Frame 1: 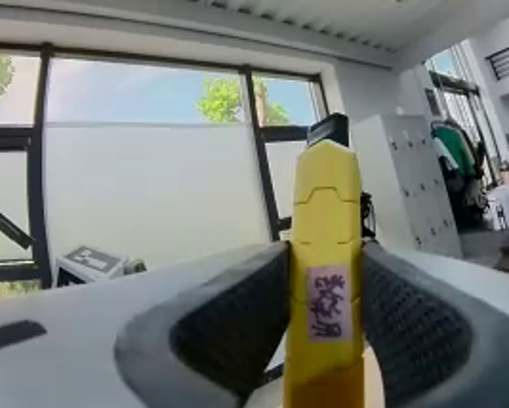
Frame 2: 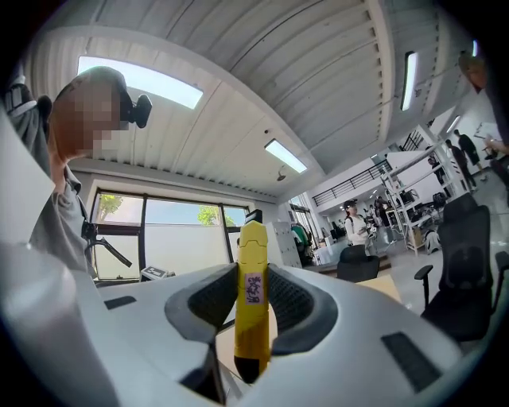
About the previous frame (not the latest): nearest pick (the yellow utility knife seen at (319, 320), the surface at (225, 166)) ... the yellow utility knife seen at (319, 320)
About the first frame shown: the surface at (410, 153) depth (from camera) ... 261 centimetres
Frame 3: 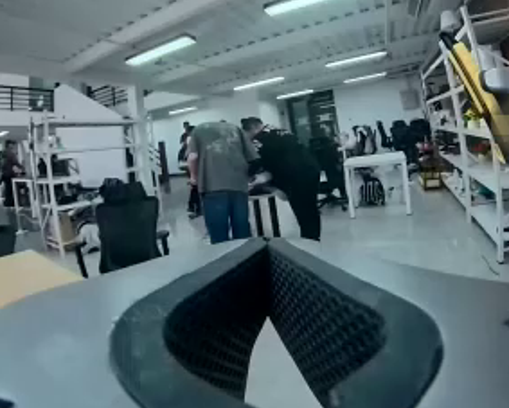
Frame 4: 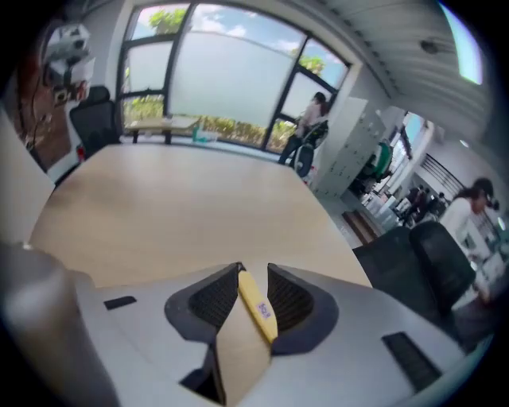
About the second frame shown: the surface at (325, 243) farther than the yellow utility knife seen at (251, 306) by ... 650 centimetres
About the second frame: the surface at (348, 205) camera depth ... 171 centimetres
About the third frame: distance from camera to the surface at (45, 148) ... 329 centimetres
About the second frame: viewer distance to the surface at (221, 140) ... 173 centimetres
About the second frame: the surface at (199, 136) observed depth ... 157 centimetres
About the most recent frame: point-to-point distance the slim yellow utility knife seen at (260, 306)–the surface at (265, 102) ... 234 centimetres
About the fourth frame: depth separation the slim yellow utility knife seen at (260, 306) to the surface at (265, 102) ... 141 centimetres
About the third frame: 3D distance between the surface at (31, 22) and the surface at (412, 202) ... 568 centimetres
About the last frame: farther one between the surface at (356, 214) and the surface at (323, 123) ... the surface at (356, 214)
